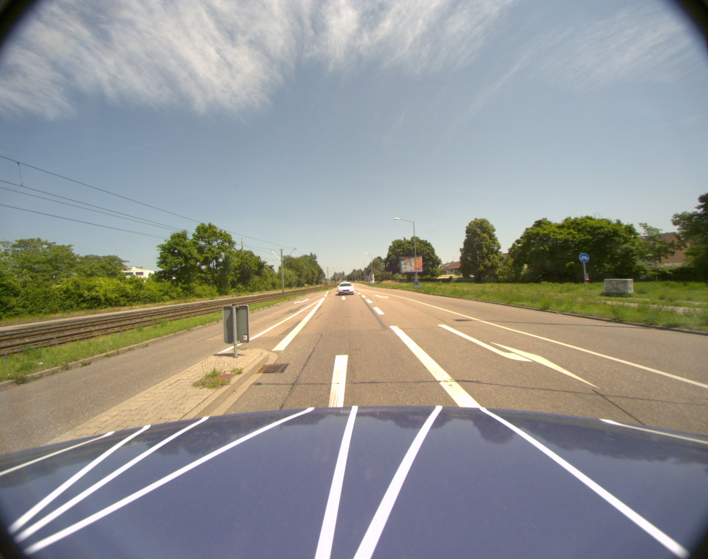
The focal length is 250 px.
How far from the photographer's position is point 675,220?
2719 centimetres

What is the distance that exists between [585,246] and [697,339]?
3764 cm

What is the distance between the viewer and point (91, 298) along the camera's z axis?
2079 centimetres

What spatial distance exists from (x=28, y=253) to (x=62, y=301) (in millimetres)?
66678

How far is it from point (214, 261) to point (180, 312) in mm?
25732

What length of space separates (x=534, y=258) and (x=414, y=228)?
19.4 metres

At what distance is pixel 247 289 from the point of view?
48.9 m

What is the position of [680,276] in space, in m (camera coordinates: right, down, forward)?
(44.30, -0.85, 33.87)

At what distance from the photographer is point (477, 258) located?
54.9 meters

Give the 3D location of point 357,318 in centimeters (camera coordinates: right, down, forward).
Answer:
(10, 161, 1097)

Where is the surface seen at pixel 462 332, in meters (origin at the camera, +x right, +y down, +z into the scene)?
(3.26, 1.54, 7.57)

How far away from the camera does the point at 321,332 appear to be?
8.37 m

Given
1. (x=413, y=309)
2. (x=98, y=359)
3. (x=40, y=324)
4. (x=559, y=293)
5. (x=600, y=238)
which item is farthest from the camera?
(x=600, y=238)

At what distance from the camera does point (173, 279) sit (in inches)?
1235

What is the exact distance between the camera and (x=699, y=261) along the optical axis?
99.6ft

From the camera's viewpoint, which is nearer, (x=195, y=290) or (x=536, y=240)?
(x=195, y=290)

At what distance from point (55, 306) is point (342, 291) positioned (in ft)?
75.2

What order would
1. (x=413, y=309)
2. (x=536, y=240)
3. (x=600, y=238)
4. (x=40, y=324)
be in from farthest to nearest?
(x=536, y=240)
(x=600, y=238)
(x=40, y=324)
(x=413, y=309)

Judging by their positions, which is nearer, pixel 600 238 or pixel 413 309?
pixel 413 309

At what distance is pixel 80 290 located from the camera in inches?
792

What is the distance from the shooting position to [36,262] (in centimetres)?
5422

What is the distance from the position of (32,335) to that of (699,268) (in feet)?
197

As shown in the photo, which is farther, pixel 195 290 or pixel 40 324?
pixel 195 290
